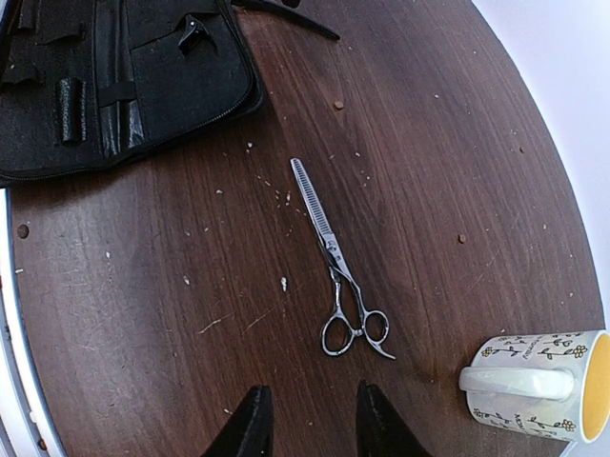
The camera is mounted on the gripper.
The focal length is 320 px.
Operator: Knock the black clip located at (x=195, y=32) into the mug: which way does the mug go on camera, left or right?
Robot: Right
Operator: Relative to the mug, is a rightward gripper move in the camera view a move toward or away from it?
Robot: Toward
Operator: Bucketing x into two bins where bin 0 is the right half, which does the black clip fall in, column 1 or column 0?
Robot: Column 1
